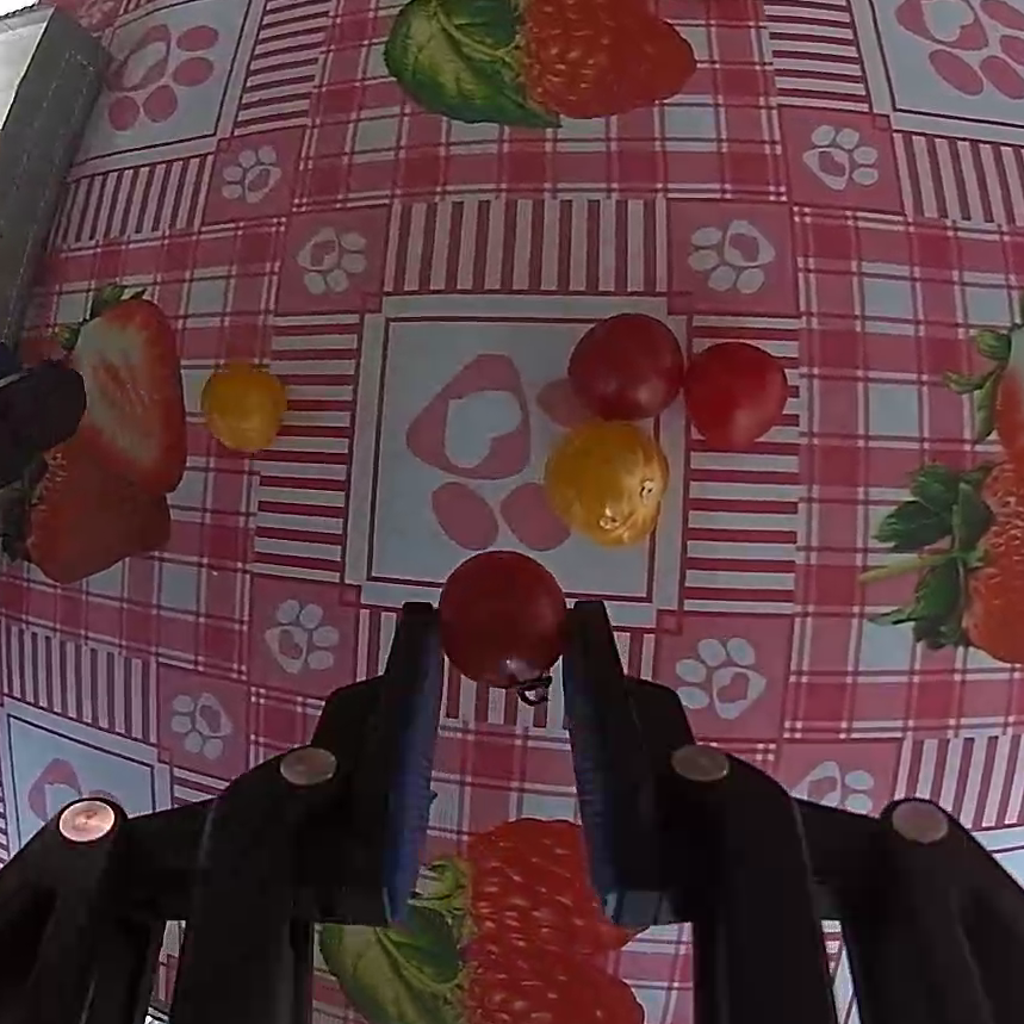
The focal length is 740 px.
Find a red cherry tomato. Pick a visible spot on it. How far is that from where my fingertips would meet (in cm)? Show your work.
Where the fingertips would meet: at (503, 644), depth ≈ 12.9 cm
Red cherry tomato: at (502, 619), depth ≈ 11.3 cm
Ahead = object depth - fingertip depth = 11.3 - 12.9 = -1.6 cm
Right of the fingertips ≈ 0.0 cm
Down from the fingertips ≈ -0.9 cm
Distance = sqrt(ahead^2 + right^2 + down^2) = sqrt((-1.6)^2 + 0.0^2 + (-0.9)^2) = 1.8 cm
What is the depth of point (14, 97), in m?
0.173
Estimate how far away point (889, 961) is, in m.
0.049
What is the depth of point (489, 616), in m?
0.114
